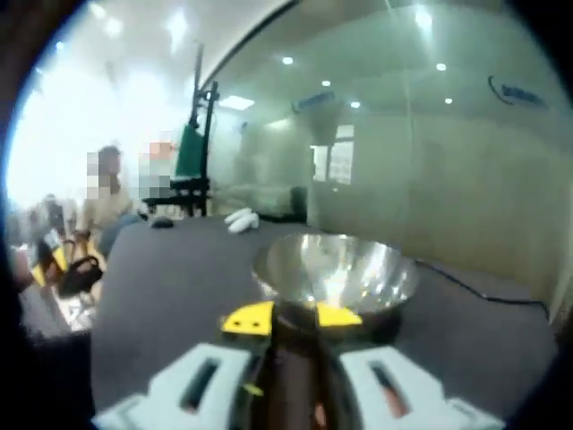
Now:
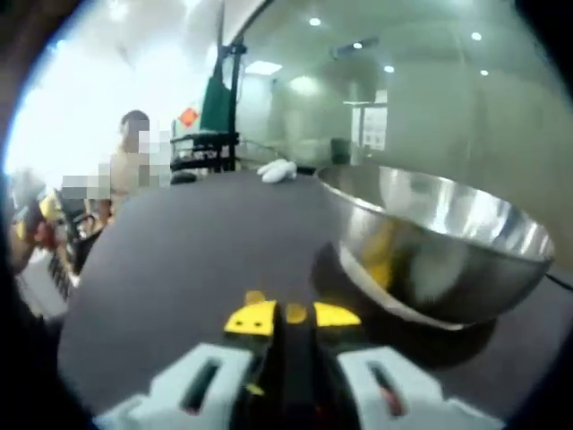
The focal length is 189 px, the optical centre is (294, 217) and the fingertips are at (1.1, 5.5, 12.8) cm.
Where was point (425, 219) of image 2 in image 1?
[333, 275]
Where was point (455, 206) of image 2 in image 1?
[355, 265]
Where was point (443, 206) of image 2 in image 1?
[347, 265]
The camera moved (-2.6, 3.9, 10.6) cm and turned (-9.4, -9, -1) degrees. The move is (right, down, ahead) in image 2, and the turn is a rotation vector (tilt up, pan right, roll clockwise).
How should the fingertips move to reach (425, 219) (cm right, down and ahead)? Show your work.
Same point in image 1: (333, 275)
Lens distortion: too large to triangulate
Depth by eye ≈ 16.1 cm
Right of the camera ≈ 13.6 cm
Down from the camera ≈ 0.2 cm
From the fingertips = (right, down, depth) - fingertips = (13.6, 0.2, 16.1) - (1.1, 5.5, 12.8) = (12.5, -5.3, 3.3) cm
Between the fingers? no
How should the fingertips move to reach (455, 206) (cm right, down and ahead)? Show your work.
Same point in image 1: (355, 265)
Lens distortion: too large to triangulate
Depth by eye ≈ 14.6 cm
Right of the camera ≈ 17.1 cm
Down from the camera ≈ -1.2 cm
From the fingertips = (right, down, depth) - fingertips = (17.1, -1.2, 14.6) - (1.1, 5.5, 12.8) = (16.0, -6.7, 1.8) cm
Between the fingers? no
